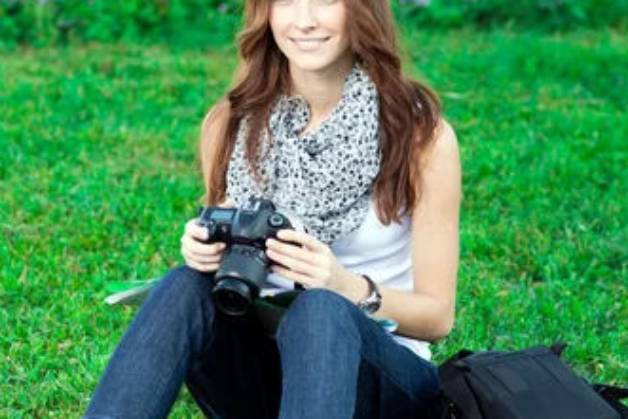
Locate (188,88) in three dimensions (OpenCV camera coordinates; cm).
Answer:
(-59, -57, 654)

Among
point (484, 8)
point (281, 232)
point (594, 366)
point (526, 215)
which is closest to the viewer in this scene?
point (281, 232)

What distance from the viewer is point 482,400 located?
9.77ft

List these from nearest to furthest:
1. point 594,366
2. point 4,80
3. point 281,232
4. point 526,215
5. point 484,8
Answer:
point 281,232 < point 594,366 < point 526,215 < point 4,80 < point 484,8

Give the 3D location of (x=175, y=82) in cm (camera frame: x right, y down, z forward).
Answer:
(-66, -60, 659)

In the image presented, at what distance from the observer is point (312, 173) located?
10.4ft

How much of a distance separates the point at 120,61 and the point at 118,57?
0.12m

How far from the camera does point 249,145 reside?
329 centimetres

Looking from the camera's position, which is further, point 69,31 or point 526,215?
point 69,31

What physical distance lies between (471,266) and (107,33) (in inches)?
131

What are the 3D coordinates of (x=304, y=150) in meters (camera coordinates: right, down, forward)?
(-0.02, -0.14, 3.22)

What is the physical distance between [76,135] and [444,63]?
2.05 metres

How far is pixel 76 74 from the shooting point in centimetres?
664

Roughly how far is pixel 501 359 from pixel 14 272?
1.93 meters

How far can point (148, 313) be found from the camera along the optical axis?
2808 millimetres

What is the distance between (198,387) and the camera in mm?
3081

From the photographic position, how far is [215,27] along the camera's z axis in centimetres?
756

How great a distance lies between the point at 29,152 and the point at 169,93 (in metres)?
1.07

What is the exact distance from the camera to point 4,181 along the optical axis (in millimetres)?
5274

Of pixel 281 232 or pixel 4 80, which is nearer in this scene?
pixel 281 232

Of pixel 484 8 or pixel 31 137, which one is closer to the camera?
pixel 31 137

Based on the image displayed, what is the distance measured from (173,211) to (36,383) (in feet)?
4.73

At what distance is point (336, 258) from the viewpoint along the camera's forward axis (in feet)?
10.3
